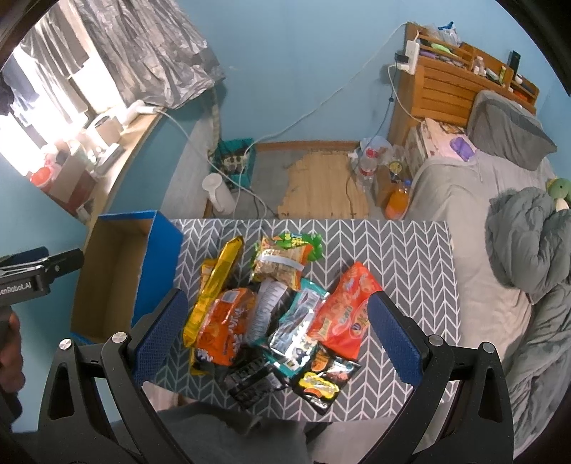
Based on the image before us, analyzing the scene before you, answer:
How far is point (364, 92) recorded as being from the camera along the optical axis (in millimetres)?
1024

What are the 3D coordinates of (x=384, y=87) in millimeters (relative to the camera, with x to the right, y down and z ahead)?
(623, -823, 959)

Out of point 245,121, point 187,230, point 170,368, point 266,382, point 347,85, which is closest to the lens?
point 266,382

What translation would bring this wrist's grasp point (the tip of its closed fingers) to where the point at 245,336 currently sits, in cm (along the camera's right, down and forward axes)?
(-4.9, 12.6, 18.2)

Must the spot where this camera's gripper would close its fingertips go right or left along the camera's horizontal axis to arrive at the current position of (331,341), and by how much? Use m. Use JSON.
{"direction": "right", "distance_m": 0.088}

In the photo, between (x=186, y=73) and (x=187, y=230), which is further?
(x=186, y=73)

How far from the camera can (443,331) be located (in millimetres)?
295

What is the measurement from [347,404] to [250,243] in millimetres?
365

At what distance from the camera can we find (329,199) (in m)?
1.276

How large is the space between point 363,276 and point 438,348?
1.001 feet

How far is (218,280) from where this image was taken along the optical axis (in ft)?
1.173

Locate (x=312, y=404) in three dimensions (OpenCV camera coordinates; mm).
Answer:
(60, 286, 277)

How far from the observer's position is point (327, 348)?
315mm

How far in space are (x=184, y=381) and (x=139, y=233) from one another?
36.8 cm

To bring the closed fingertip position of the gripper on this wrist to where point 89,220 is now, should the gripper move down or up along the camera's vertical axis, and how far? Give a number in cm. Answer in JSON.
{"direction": "up", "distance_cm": 7.2}

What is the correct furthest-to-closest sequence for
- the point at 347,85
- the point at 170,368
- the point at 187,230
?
the point at 347,85
the point at 187,230
the point at 170,368

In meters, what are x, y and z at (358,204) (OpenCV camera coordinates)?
(0.486, -0.156, 1.230)

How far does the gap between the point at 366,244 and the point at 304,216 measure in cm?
85.5

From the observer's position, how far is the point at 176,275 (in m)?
0.439

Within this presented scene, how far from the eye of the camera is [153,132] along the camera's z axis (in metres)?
0.790

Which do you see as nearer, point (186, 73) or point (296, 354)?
point (296, 354)

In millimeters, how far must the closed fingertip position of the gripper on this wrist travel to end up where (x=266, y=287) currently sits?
230

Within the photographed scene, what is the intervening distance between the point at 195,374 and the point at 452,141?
1.341 m

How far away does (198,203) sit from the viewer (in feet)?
4.105

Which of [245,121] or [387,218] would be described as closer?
[387,218]

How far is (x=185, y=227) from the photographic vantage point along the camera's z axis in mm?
490

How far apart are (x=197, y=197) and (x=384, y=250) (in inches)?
43.37
